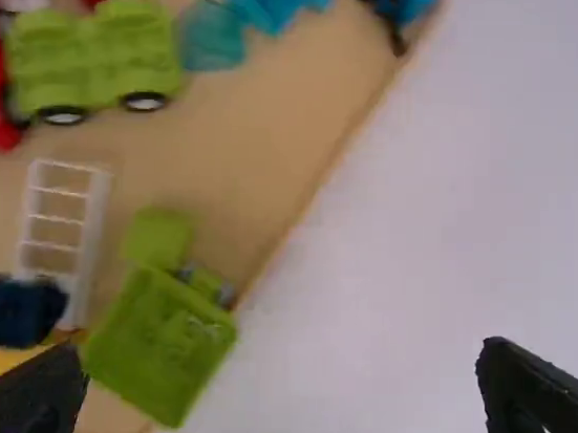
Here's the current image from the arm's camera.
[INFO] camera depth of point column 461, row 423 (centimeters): 26.6
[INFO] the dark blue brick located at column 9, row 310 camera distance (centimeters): 20.1
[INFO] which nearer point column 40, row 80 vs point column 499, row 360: point column 499, row 360
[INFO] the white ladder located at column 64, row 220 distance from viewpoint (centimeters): 24.4
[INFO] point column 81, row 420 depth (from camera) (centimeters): 24.8
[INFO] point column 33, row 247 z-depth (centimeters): 24.5
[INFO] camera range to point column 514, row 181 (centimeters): 27.3
